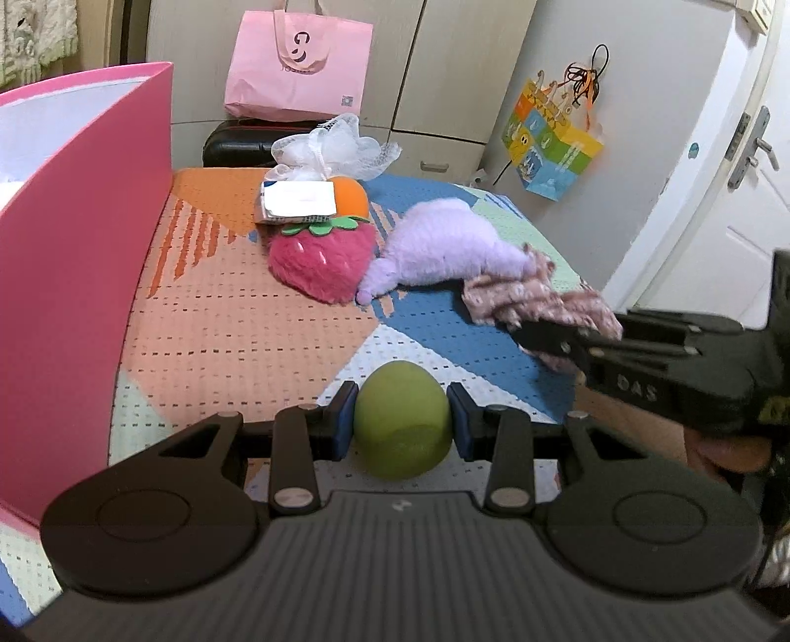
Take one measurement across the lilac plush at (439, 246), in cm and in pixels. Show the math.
Physical size ~ 5.4 cm
Edge pixels: (432, 201), (445, 280)
Apparent size = sqrt((445 - 432)**2 + (280 - 201)**2) = 80 px
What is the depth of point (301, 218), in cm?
19.9
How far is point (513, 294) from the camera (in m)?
0.216
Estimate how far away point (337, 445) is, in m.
0.103
